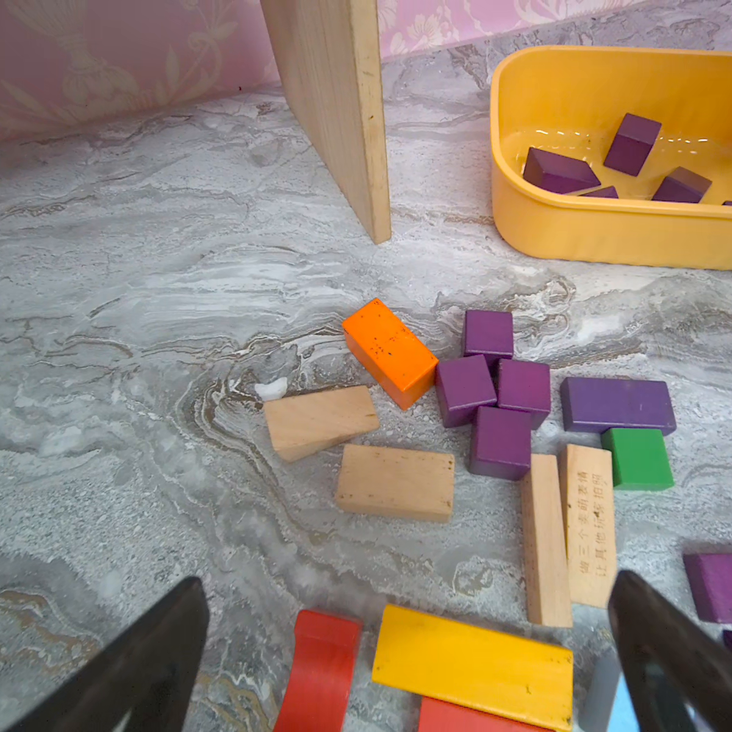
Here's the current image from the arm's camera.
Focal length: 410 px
Prompt: Determine if the red block at (x=315, y=703) is positioned left of the end effector. Answer yes or no.
Response: Yes.

Prompt: Determine if the end effector, advanced 30 millimeters along its pointing direction, would still be short of the yellow block at (x=494, y=672). Answer yes or no.
Response: Yes.

Prompt: For alignment with the green block at (x=636, y=448), is a rightward move of the end effector required? Answer yes or no.
Response: Yes.

Prompt: Robot, how far forward along the approach axis is the orange block at (x=400, y=362) from your fingertips? Tell me briefly.
Response: It's 155 millimeters.

Prompt: Would moving the gripper 200 millimeters in its pointing direction leave it still before the green block at (x=636, y=448)? Answer yes or no.
Response: No.

